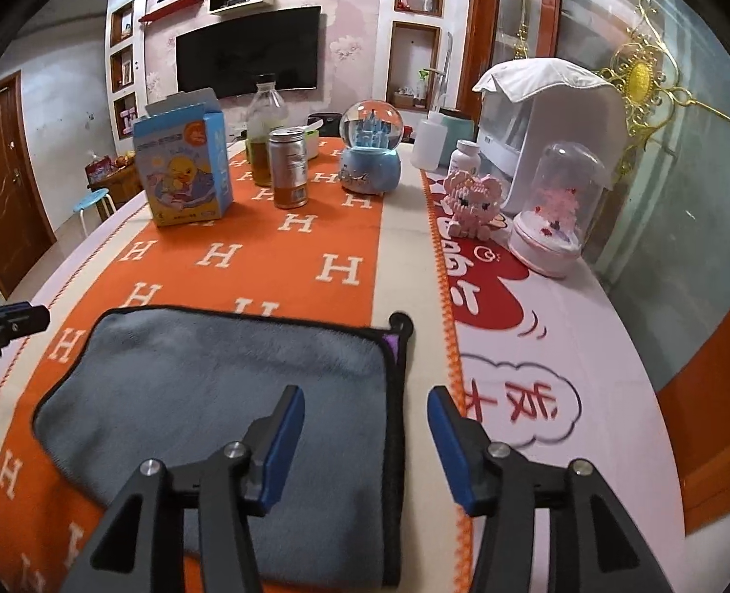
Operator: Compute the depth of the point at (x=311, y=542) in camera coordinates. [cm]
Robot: about 11.1 cm
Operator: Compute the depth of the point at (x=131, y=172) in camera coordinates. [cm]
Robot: about 161.9 cm
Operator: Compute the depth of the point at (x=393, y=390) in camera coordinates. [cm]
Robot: about 19.6 cm
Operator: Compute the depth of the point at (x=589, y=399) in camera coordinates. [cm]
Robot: about 20.6 cm
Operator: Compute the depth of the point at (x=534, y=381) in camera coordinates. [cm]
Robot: about 22.2 cm
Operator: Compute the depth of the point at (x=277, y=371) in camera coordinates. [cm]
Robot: about 20.4 cm
